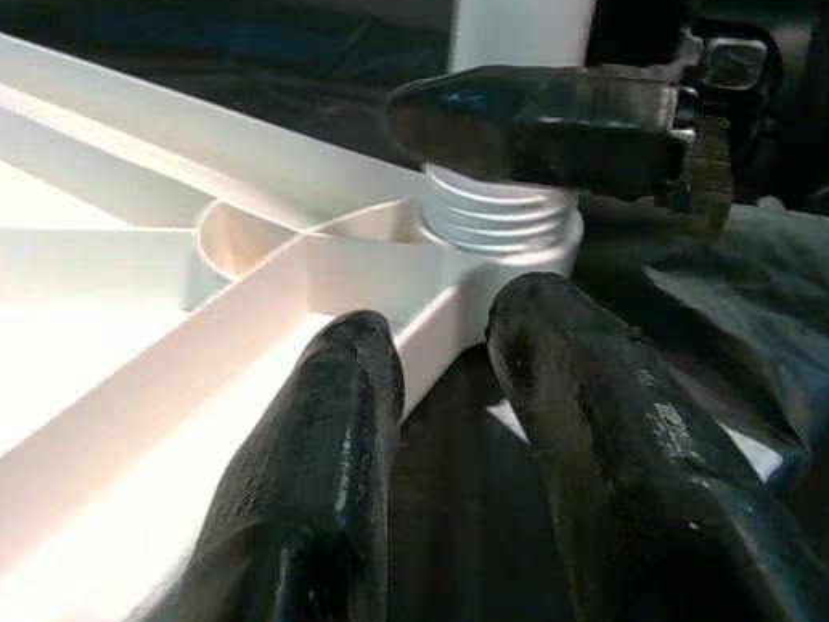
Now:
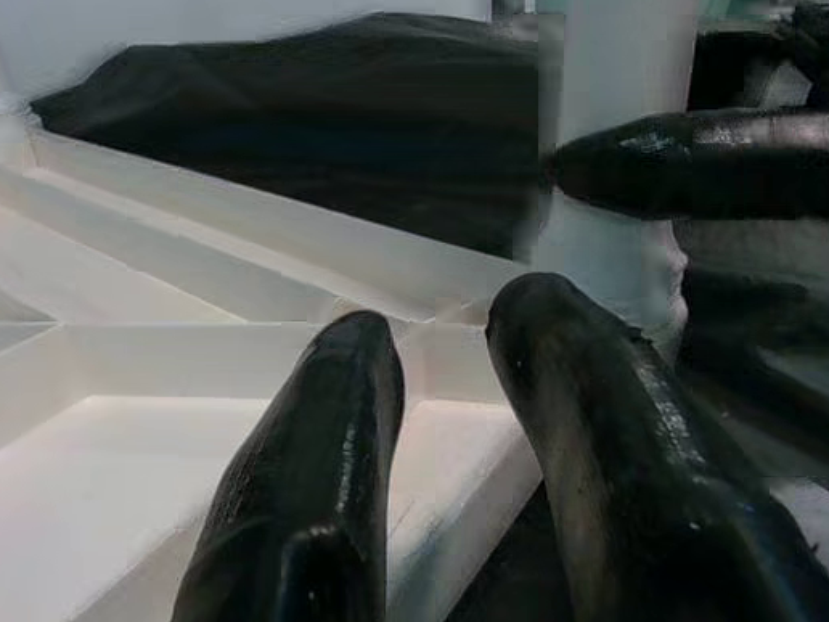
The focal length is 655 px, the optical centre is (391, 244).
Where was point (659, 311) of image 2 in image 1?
[550, 233]
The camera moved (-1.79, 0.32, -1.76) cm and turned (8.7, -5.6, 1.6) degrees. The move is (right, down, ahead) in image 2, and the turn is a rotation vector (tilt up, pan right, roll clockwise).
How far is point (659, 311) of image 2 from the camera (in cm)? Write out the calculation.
Same point in image 1: (550, 233)
Lens distortion: small
With the camera's turn undone = (550, 233) rotated by (-8.7, 5.6, -1.6) degrees = (623, 329)
Shift in x = 623 - 659 = -36 px
Pixels from centre = 623 - 391 = 232 px
Depth = (focal length * move right - pixels from centre * move ahead) / shift = (655 * (-1.79) - 232 * (-1.76)) / (-36) = (-1172.45 - (-408.32)) / (-36) = -764.13 / (-36) = 21.2 cm
